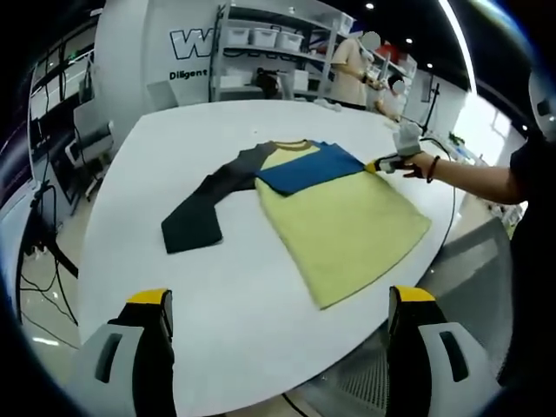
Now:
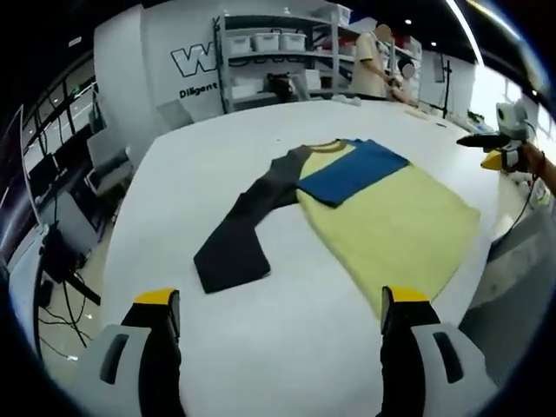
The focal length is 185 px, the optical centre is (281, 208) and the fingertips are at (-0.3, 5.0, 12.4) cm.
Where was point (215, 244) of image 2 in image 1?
[180, 213]
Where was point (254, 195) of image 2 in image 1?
[219, 178]
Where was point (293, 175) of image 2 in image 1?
[255, 165]
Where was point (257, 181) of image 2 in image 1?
[223, 166]
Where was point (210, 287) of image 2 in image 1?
[171, 248]
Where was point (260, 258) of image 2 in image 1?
[215, 229]
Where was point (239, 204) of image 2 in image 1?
[205, 184]
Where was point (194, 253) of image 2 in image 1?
[162, 219]
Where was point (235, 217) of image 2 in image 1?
[200, 194]
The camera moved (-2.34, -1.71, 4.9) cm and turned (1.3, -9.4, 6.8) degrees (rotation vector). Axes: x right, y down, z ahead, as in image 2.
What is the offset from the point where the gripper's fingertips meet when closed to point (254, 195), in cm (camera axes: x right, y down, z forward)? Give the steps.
Same point in image 1: (219, 178)
Lens distortion: small
With the camera's turn undone = (219, 178) rotated by (-1.3, 9.4, -6.8) degrees = (249, 189)
Disparity in y = 189 - 195 = -6 px, too small to triangulate
Depth ≈ 30.6 cm
Right of the camera ≈ -4.5 cm
Down from the camera ≈ -2.3 cm
Offset = (right, down, depth) - fingertips = (-4.5, -2.3, 30.6) - (-0.3, 5.0, 12.4) = (-4.2, -7.3, 18.2) cm
Between the fingers? no
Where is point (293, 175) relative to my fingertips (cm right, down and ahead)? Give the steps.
Same point in image 1: (255, 165)
Lens distortion: too large to triangulate
Depth ≈ 35.7 cm
Right of the camera ≈ 2.2 cm
Down from the camera ≈ -6.6 cm
Offset = (right, down, depth) - fingertips = (2.2, -6.6, 35.7) - (-0.3, 5.0, 12.4) = (2.5, -11.6, 23.3) cm
Between the fingers? no
